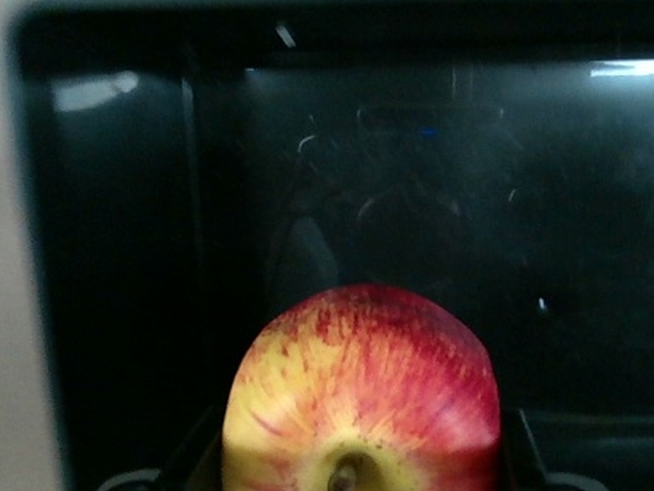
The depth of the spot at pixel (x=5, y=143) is 11.5 inches.
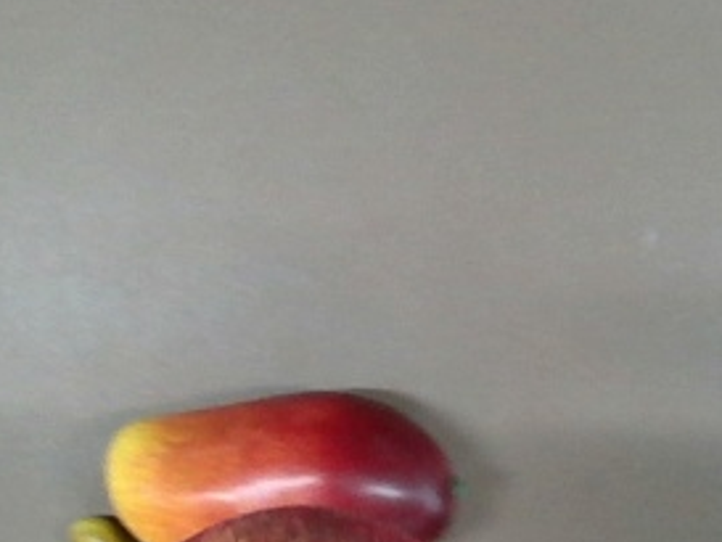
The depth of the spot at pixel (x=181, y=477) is 13.3 inches.
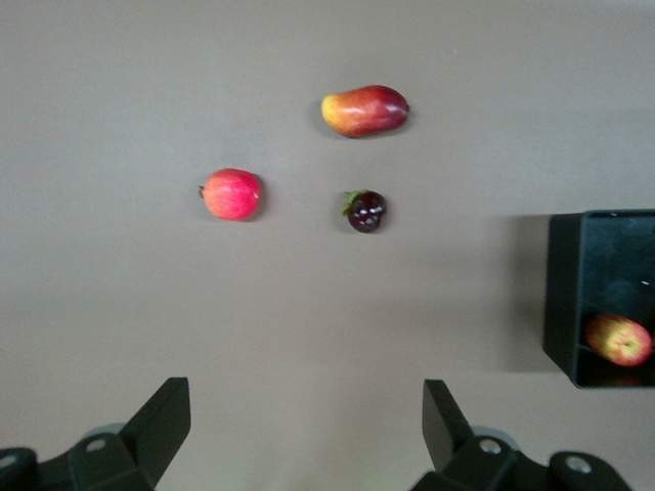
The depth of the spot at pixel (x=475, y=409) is 25.5 inches.
